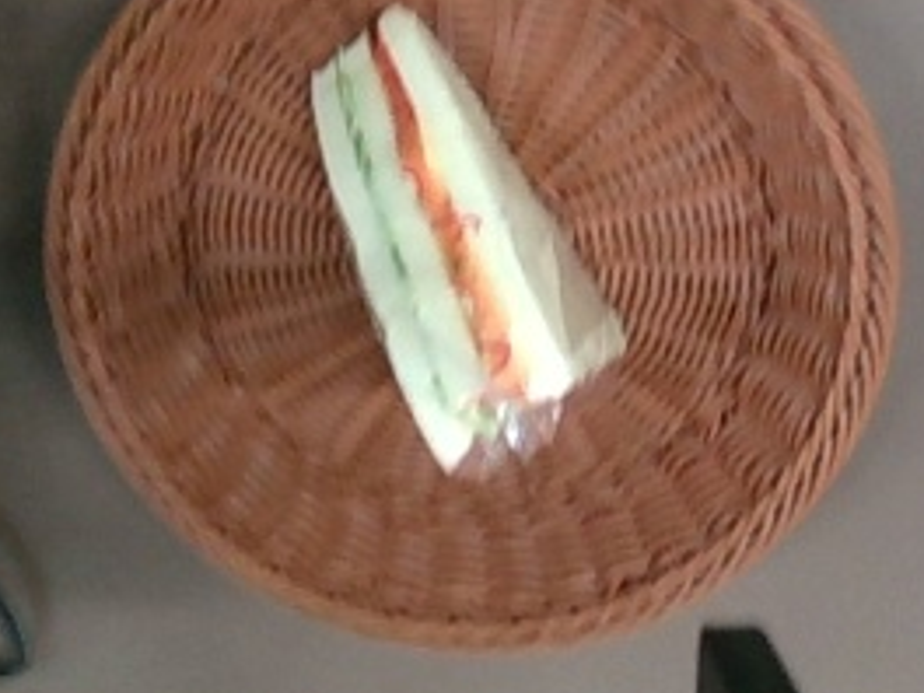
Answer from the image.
[request] Which of the sandwich or the basket at pixel 666,89 would need the larger backdrop to be photographed in full?
a. the basket
b. the sandwich
[reply] a
[request] Suppose the picture is shown in a mirror. Does the basket at pixel 666,89 then appear on the right?
a. yes
b. no
[reply] b
[request] Would the gripper need to open less wide for the basket at pixel 666,89 than for the sandwich?
a. yes
b. no
[reply] b
